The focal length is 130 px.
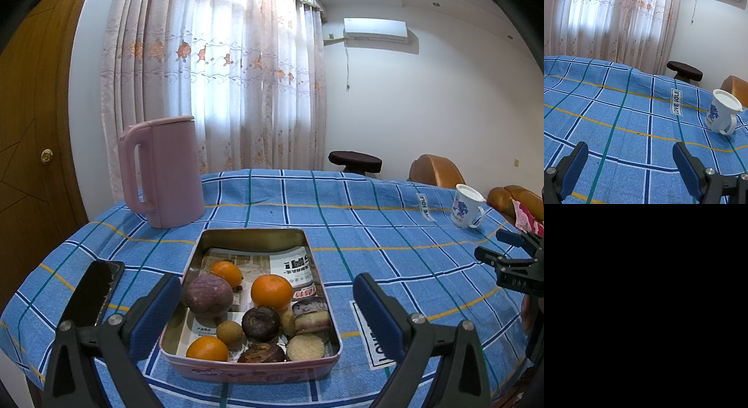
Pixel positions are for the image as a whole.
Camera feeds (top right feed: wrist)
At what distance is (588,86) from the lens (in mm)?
387

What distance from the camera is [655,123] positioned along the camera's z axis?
1.016ft

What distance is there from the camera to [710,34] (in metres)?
1.987

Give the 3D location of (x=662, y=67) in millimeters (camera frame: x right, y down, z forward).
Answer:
(317, -651, 2449)

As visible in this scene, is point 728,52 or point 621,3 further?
point 728,52

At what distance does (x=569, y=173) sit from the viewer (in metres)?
0.062

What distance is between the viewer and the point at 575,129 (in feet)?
0.758

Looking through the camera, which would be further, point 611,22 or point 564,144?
point 611,22

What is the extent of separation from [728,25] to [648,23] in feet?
4.723

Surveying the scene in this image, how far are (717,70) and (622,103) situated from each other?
232.1 cm

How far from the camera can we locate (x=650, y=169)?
0.651ft

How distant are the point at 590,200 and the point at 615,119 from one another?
0.606 ft

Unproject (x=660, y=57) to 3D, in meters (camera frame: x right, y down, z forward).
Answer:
(0.272, -0.800, 2.301)

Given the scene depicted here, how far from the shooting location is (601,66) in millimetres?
432

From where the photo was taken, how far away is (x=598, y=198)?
134mm

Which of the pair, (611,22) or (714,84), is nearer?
(611,22)

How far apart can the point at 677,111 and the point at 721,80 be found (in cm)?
221.0
